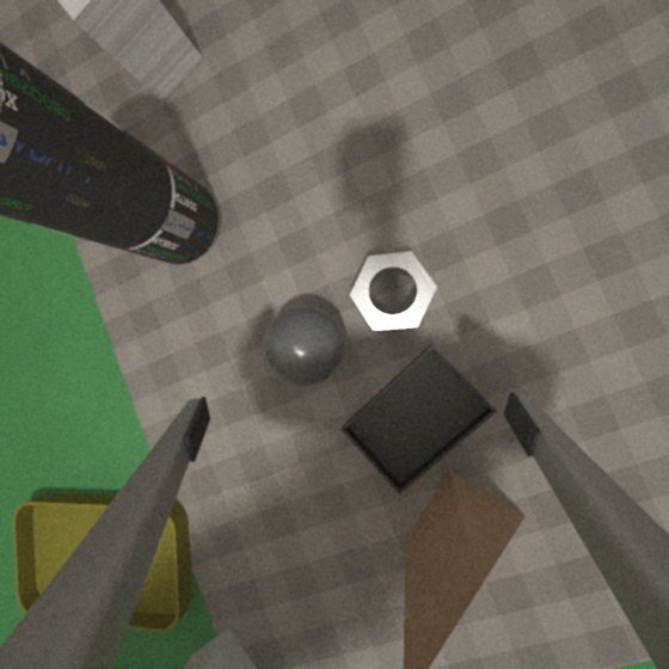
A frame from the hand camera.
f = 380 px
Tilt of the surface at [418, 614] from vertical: 0°
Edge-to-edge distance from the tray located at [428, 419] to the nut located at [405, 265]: 1.2 centimeters
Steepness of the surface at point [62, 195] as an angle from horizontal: 90°
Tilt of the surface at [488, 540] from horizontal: 90°
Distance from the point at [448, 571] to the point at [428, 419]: 8.1 centimeters
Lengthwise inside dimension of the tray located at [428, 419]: 6.5 centimeters
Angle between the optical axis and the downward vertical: 11°
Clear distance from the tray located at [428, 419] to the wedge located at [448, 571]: 1.0 centimeters
